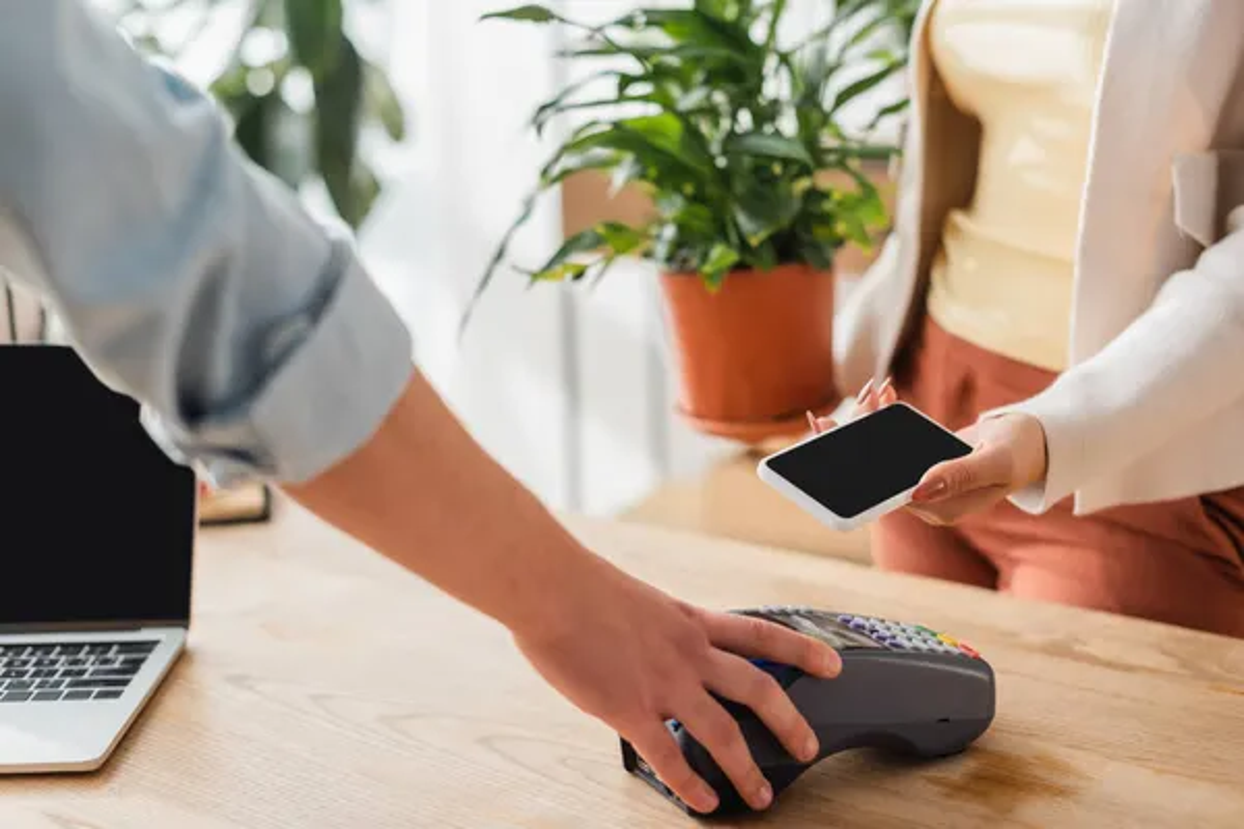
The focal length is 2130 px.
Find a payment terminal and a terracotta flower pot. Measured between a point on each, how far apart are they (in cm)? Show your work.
Payment terminal: pixel (855, 703), depth ≈ 114.5 cm
Terracotta flower pot: pixel (753, 351), depth ≈ 184.0 cm
Gap across the image ≈ 21.0 cm
Depth gap = 184.0 - 114.5 = 69.5 cm
Straight-line distance = √(gap across the image² + depth gap²) = √(21.0² + 69.5²) = 72.6 cm
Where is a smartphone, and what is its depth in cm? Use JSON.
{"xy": [861, 465], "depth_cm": 126.3}
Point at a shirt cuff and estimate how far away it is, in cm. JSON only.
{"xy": [307, 394], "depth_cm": 89.6}
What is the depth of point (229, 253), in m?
0.88
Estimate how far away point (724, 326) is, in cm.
183.3
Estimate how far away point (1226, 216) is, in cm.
147.2
